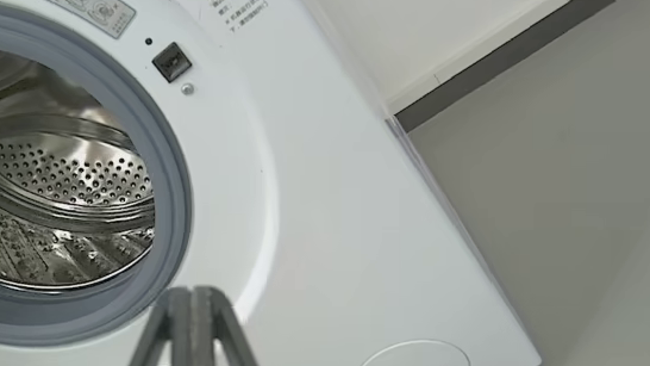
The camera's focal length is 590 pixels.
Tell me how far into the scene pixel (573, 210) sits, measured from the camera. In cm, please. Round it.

81 cm

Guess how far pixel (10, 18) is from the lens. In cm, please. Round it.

40 cm

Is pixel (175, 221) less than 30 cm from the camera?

no

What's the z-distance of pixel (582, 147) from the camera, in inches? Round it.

35 in

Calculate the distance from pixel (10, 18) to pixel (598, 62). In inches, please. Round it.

33 in

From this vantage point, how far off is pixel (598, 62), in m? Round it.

1.00 m

